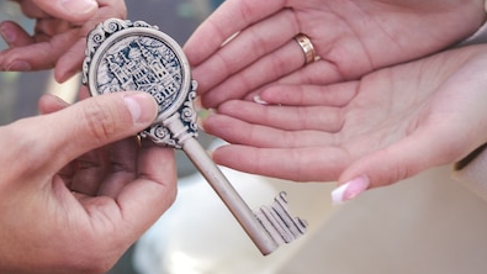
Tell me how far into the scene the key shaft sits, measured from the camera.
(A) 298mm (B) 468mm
B
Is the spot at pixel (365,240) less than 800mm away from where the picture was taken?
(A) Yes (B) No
A
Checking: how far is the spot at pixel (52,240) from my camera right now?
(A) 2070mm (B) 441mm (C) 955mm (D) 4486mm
B
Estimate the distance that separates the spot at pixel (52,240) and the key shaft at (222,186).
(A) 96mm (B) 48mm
A
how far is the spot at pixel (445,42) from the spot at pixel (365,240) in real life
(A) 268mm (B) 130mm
B
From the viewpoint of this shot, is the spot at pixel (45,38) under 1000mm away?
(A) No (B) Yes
B
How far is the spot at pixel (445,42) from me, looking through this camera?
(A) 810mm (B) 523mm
B
